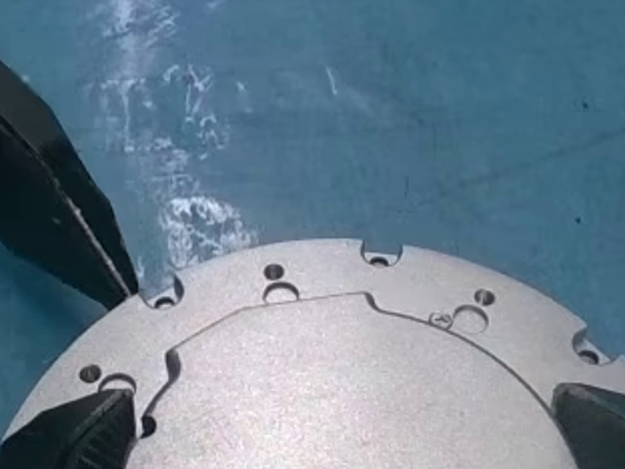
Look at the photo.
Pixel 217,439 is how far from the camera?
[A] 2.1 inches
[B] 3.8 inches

[B] 3.8 inches

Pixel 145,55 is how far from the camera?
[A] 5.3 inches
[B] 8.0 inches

[B] 8.0 inches

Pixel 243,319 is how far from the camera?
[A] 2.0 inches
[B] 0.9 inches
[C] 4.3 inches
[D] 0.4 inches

[C] 4.3 inches

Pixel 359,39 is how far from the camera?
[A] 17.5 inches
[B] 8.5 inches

[B] 8.5 inches

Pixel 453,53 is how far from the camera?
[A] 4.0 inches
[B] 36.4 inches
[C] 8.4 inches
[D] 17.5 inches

[C] 8.4 inches

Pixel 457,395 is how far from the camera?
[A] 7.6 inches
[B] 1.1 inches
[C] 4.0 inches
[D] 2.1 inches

[C] 4.0 inches

